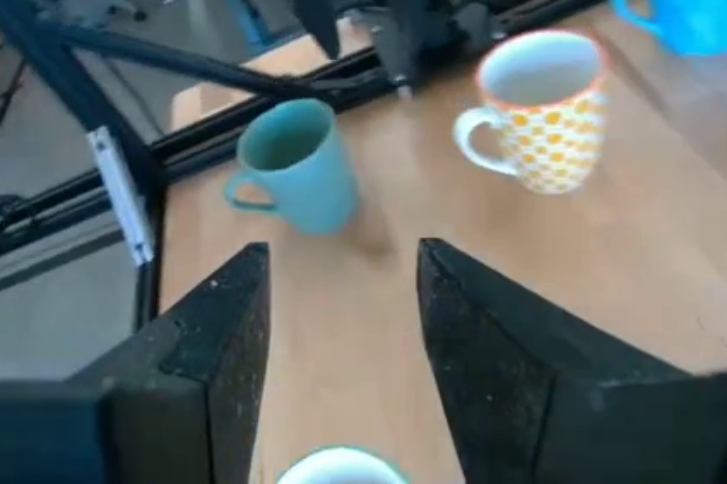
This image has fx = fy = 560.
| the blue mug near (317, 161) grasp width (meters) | 0.108 |
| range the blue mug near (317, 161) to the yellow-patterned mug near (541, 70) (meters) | 0.183 |
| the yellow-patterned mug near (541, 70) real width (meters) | 0.097 |
